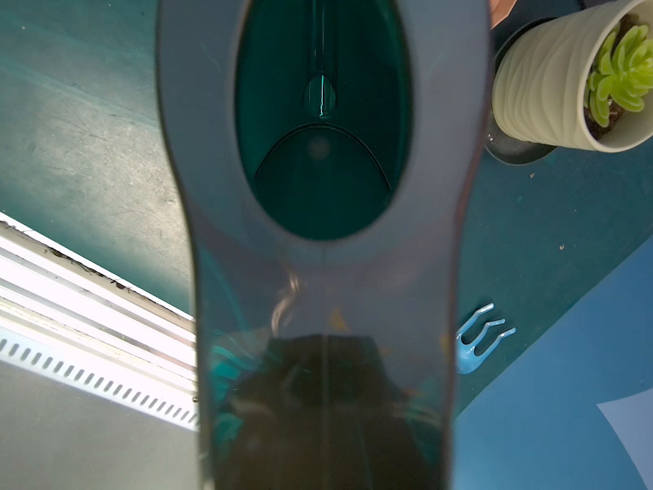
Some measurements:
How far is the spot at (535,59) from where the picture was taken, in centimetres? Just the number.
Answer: 24
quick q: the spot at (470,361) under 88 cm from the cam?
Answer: yes
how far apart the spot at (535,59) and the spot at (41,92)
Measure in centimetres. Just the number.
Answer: 42
